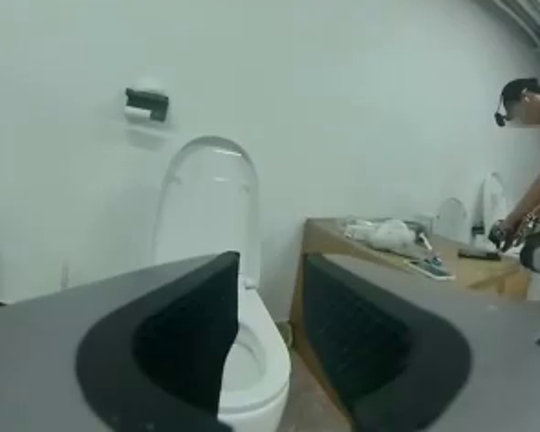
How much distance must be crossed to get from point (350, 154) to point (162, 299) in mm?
1455

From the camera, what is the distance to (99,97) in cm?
93.8

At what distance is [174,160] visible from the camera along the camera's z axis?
2.953 feet

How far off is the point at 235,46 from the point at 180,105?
372 millimetres

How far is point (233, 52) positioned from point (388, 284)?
124.9 cm

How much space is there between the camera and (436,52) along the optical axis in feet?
5.01

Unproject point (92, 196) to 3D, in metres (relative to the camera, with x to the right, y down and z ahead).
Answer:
(-0.724, -0.041, 1.038)

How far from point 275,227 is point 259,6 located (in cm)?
108.6

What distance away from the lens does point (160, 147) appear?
3.550ft

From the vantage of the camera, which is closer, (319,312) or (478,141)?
(319,312)

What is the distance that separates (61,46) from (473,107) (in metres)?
2.69

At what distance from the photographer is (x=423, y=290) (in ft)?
0.27

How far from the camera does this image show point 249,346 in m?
0.87

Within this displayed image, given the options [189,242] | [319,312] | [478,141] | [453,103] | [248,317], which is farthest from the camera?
[478,141]

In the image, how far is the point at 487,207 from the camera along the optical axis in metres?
1.95

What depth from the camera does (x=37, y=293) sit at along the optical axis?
3.461 feet

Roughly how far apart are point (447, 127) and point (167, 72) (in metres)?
1.84

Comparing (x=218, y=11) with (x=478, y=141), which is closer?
(x=218, y=11)

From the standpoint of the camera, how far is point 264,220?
1.33m

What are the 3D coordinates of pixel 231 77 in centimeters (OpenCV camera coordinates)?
(-17.4, -60.1, 110.3)

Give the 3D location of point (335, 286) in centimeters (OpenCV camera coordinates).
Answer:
(2.3, 2.6, 10.2)

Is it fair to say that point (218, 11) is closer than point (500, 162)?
Yes

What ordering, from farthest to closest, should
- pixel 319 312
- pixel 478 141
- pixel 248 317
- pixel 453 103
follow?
pixel 478 141
pixel 453 103
pixel 248 317
pixel 319 312
